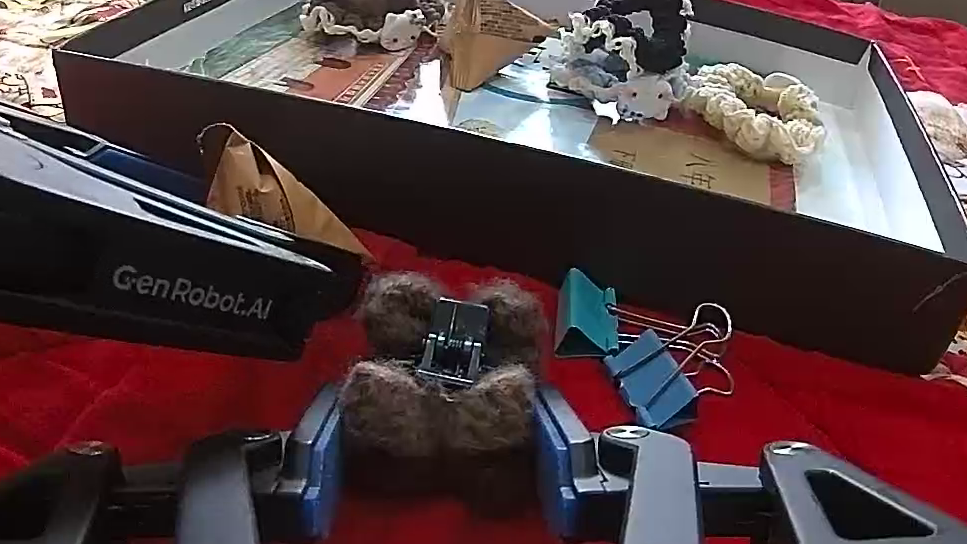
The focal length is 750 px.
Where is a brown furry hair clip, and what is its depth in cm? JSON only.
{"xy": [416, 436], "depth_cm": 12.8}
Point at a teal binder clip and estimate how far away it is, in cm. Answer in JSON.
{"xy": [587, 323], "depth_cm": 19.4}
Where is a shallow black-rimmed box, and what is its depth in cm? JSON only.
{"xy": [871, 273], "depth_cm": 17.8}
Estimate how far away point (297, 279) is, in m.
0.13
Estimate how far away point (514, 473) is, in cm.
13.6
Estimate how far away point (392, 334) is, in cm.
14.7
